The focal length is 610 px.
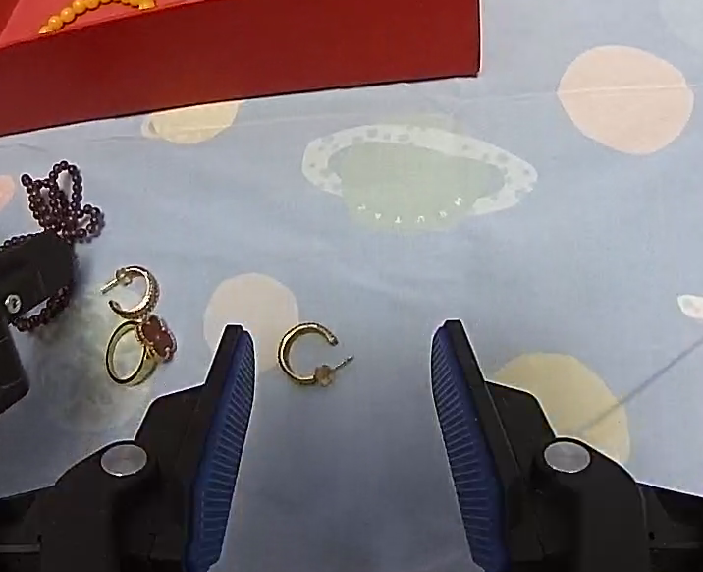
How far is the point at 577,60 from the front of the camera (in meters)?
0.194

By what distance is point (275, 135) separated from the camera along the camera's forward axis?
204mm

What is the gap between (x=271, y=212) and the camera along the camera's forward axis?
19.2 centimetres

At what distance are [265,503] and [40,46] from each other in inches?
6.52

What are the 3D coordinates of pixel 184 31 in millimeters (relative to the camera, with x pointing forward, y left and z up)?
(178, 54, 80)

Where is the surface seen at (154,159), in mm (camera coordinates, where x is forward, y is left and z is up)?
(210, 72, 45)

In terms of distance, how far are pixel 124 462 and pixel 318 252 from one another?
0.365 feet

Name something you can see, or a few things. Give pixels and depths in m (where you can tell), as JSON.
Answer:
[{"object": "gold C-shaped hoop earring", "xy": [304, 355]}, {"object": "red stone", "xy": [142, 347], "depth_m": 0.182}]

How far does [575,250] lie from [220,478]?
0.121 metres

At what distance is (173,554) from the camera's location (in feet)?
0.232

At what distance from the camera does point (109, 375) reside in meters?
0.180

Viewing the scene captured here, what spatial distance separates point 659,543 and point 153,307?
0.158 m

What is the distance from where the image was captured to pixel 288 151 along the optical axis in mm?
200

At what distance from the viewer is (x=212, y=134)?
0.209 meters

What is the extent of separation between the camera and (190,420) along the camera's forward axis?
9.5 cm

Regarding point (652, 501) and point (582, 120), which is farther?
point (582, 120)

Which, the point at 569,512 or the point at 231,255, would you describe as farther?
the point at 231,255

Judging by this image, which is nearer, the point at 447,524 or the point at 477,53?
the point at 447,524
